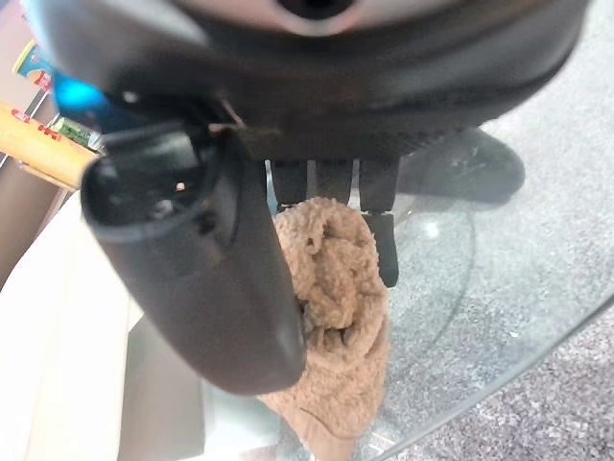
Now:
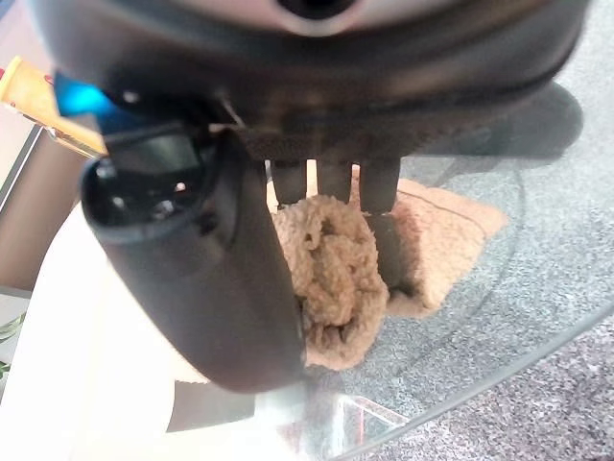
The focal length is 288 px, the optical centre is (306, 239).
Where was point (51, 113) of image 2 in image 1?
[17, 146]
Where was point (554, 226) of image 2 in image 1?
[501, 266]
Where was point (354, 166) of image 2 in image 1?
hidden
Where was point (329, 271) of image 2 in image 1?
moved
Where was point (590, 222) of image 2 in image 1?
[532, 265]
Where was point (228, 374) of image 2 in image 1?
on the gripper
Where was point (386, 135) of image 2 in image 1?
on the gripper
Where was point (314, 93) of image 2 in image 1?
on the gripper
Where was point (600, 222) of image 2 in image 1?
[540, 265]
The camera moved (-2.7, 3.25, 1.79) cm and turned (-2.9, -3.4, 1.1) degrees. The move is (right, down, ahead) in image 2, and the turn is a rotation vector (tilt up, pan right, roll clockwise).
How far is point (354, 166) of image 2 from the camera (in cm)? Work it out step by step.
Same point in image 1: hidden, so can't triangulate
Depth by eye ≈ 11.7 cm
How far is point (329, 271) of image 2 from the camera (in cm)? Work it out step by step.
Same point in image 1: it moved, so can't triangulate
Depth by eye ≈ 8.5 cm
